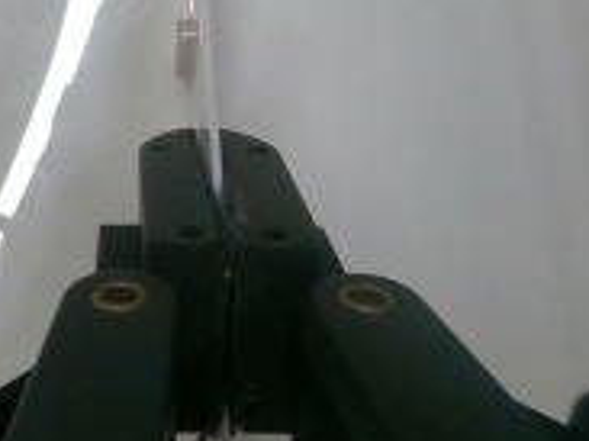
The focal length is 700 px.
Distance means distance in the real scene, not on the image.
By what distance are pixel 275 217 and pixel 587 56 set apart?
0.446ft

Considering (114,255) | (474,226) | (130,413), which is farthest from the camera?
(474,226)

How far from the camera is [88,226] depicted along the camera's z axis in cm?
16.7

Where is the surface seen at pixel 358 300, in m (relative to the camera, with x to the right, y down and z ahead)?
(0.007, 0.009, 0.083)

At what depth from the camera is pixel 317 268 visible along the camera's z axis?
8.9 centimetres

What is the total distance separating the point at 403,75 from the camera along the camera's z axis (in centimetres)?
18.9

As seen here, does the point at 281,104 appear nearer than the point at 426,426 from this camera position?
No

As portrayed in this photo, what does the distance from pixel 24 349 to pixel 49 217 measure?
0.033 m

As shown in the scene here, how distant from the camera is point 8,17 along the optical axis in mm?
177

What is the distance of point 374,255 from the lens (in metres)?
0.176

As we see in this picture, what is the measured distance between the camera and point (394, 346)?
75 mm

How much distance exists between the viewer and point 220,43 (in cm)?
18.5

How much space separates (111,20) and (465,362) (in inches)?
5.61

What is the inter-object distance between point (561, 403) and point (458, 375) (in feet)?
0.363

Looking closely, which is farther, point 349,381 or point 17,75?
point 17,75

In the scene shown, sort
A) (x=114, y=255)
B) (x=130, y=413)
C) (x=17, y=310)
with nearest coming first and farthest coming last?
(x=130, y=413), (x=114, y=255), (x=17, y=310)

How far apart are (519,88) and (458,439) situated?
0.480 feet

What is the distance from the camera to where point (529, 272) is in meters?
0.180

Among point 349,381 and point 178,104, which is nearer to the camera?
point 349,381

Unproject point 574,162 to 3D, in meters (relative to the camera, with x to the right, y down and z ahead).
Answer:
(0.068, -0.015, 0.189)

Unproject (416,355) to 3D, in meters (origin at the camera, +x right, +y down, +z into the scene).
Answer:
(0.012, 0.014, 0.074)

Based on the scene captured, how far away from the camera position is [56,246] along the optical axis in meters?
0.164

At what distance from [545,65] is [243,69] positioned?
3.08 inches
